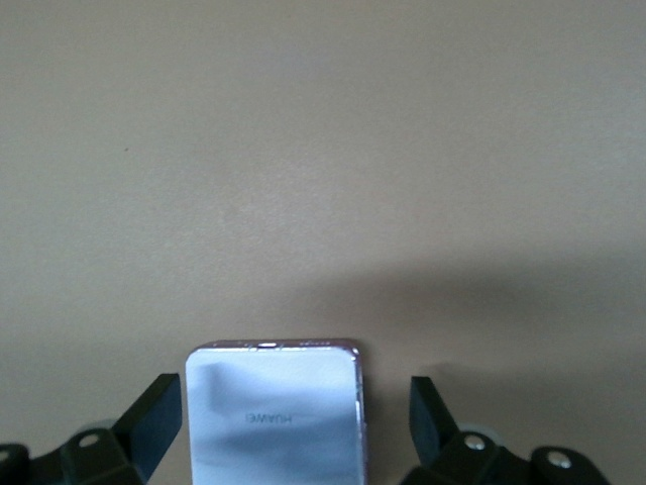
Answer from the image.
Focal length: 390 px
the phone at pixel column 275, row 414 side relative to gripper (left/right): Left
